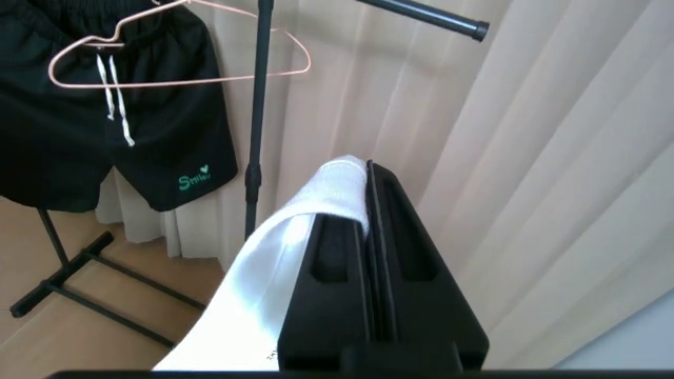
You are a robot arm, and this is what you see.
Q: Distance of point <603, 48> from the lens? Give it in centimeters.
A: 58.0 centimeters
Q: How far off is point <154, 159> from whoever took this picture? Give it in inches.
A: 32.3 inches
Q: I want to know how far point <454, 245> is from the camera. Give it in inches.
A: 37.4 inches
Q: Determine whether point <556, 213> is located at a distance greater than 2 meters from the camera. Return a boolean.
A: False
